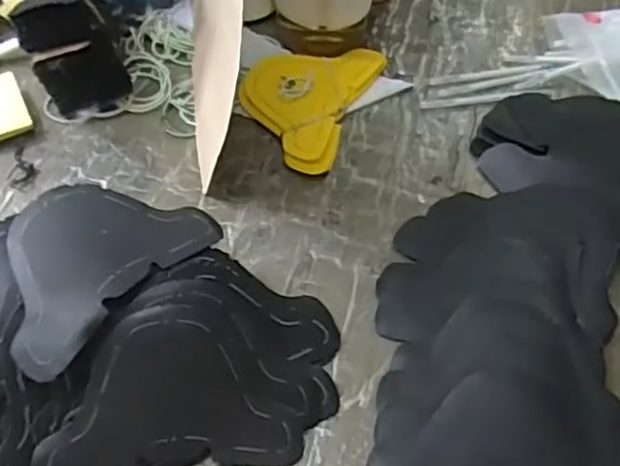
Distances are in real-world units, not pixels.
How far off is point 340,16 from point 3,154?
0.275 metres

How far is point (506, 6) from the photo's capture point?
590mm

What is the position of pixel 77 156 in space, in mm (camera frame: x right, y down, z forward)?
(-170, -56, 482)

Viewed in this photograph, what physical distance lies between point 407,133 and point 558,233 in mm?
140

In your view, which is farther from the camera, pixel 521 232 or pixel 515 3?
pixel 515 3

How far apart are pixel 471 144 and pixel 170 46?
10.19 inches

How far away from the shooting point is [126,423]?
34.5 centimetres

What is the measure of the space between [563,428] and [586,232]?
13.5cm

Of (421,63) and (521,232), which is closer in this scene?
(521,232)

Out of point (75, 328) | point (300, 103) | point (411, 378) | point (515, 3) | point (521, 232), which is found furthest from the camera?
point (515, 3)

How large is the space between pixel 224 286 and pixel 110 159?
162 millimetres

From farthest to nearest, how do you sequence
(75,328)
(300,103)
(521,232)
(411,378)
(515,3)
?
1. (515,3)
2. (300,103)
3. (521,232)
4. (411,378)
5. (75,328)

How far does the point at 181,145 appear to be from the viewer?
49.0cm

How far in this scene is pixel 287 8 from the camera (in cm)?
52.5

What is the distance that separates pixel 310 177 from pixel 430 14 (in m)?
0.219

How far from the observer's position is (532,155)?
0.467 metres

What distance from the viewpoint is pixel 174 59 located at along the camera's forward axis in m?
0.539

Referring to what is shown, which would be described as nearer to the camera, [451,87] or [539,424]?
[539,424]

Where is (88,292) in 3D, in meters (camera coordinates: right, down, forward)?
(-0.120, 0.032, 0.357)

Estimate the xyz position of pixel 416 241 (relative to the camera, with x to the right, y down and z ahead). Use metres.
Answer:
(0.071, 0.006, 0.437)

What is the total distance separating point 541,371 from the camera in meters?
0.376

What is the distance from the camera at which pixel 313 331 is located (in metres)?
0.395

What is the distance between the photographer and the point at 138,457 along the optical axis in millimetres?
344
